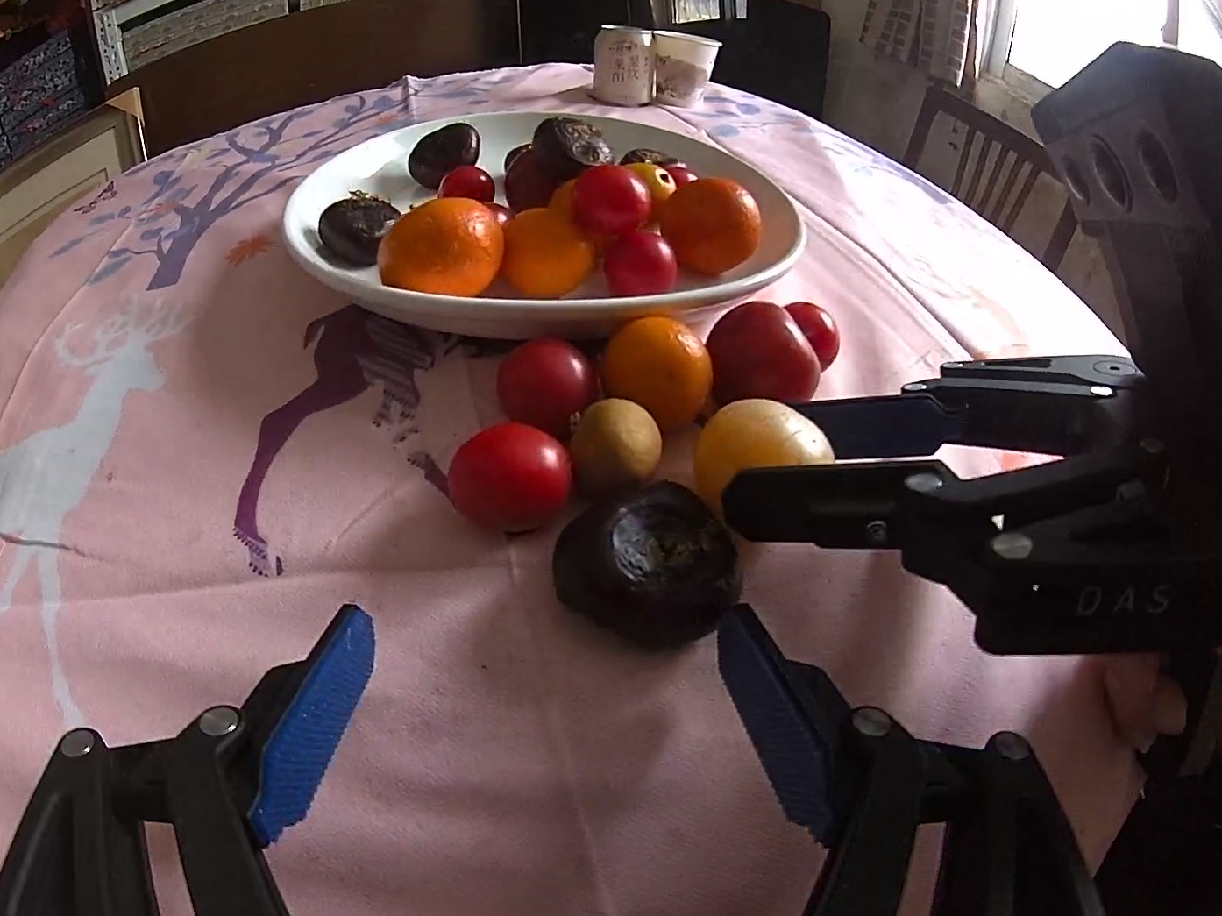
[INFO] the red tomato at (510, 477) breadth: 1.2 inches
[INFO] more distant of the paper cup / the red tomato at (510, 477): The paper cup
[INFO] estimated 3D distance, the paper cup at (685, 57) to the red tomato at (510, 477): 21.4 inches
